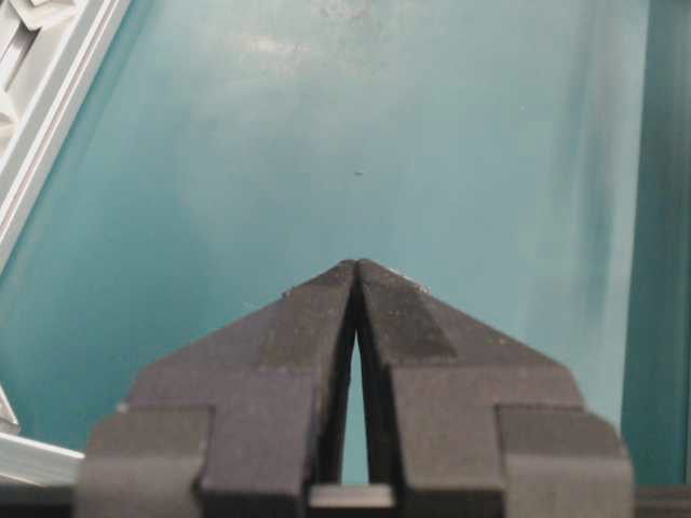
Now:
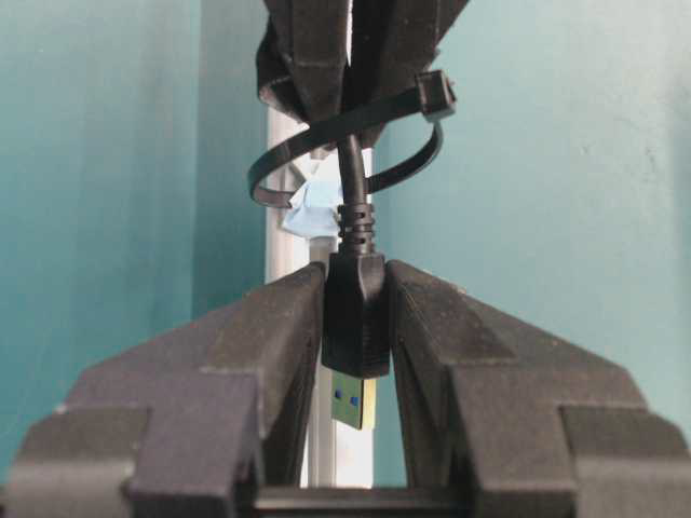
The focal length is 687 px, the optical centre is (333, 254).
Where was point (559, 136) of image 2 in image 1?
out of view
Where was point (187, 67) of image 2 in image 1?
[630, 139]
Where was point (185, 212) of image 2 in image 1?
[625, 244]
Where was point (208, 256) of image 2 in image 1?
[643, 282]
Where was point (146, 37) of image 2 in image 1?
[599, 112]
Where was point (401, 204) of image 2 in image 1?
out of view
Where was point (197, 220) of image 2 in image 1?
[634, 253]
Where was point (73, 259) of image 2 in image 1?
[534, 260]
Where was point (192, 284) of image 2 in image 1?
[629, 302]
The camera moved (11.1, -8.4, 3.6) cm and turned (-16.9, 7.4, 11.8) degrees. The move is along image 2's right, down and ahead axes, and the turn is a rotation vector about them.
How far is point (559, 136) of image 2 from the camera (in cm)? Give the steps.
Same point in image 1: out of view, so can't triangulate
Depth by eye ≈ 23.8 cm
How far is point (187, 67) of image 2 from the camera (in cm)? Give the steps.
Same point in image 1: (630, 139)
Lens distortion: small
Without the rotation = (630, 139) rotated by (16.9, -7.4, -11.8) degrees = (503, -131)
Disparity in x = 503 - 187 = 316 px
Pixels from centre = 503 - 333 = 170 px
Depth = (focal length * move right - pixels from centre * move ahead) / disparity = (687 * 11.1 - 170 * 3.6) / 316 = (7625.7 - 612) / 316 = 7013.7 / 316 = 22.2 cm
